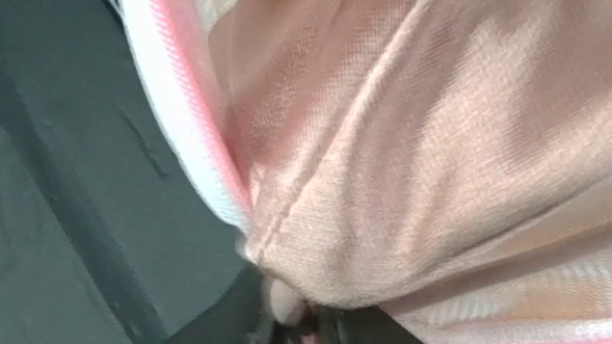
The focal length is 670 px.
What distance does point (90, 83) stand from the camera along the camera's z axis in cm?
26.3

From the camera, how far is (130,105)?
0.845 feet

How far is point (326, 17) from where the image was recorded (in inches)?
5.02

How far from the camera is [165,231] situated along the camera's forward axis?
243 millimetres

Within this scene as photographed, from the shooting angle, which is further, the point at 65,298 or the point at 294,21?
the point at 65,298

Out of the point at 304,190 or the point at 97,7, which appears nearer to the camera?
the point at 304,190

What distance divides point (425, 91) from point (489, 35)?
0.02 metres

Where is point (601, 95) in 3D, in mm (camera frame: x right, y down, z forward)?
(55, -14, 124)

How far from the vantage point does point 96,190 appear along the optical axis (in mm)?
253

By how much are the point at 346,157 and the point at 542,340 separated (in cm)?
8.8

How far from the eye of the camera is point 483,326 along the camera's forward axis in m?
0.16

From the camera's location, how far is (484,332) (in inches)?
6.44

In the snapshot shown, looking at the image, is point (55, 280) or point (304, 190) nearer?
point (304, 190)

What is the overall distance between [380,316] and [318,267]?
14 millimetres

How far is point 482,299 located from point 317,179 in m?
0.07

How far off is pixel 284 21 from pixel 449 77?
0.04 meters

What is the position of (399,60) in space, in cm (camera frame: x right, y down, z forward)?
(1.6, -1.9, 11.6)

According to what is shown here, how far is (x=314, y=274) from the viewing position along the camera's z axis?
11.1cm

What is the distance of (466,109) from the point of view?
121 millimetres

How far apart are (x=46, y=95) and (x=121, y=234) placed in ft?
0.22

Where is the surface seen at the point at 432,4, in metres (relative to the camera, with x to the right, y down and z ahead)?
(0.022, -0.029, 0.119)

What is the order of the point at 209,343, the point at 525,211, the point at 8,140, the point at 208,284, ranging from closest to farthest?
the point at 209,343 < the point at 525,211 < the point at 208,284 < the point at 8,140

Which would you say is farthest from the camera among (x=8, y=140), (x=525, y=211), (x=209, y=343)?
(x=8, y=140)
